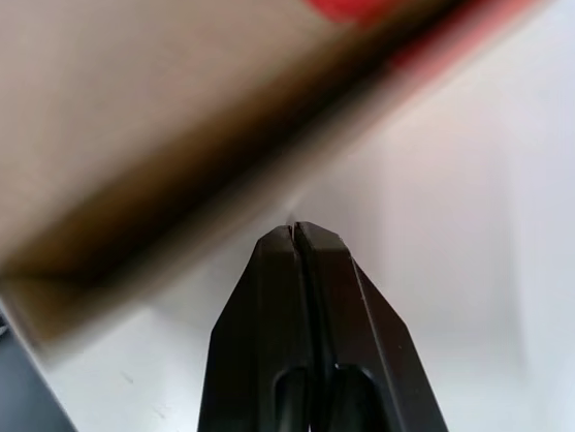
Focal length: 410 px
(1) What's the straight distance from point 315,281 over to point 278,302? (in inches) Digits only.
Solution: 0.3
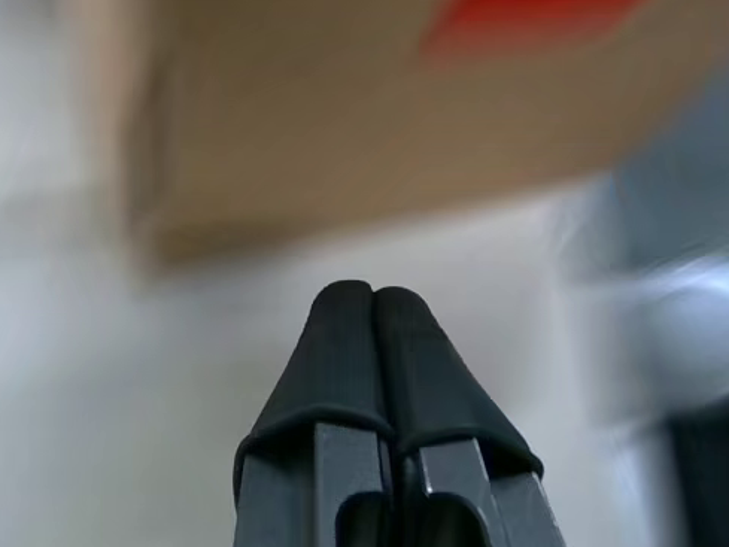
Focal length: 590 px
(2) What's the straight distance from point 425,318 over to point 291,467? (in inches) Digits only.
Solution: 1.2
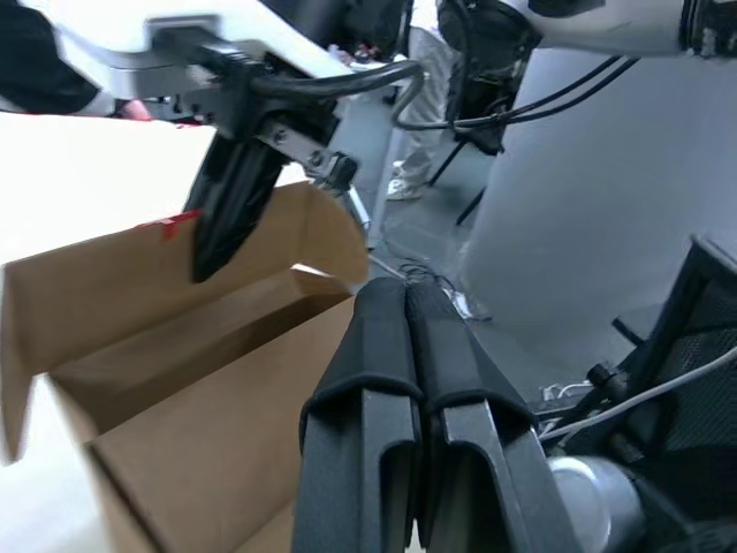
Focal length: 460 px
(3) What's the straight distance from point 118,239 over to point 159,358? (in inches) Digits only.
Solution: 2.8
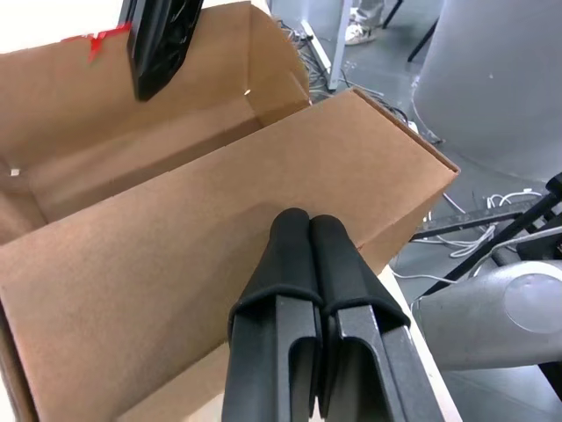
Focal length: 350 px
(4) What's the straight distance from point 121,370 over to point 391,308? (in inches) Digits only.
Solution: 2.6
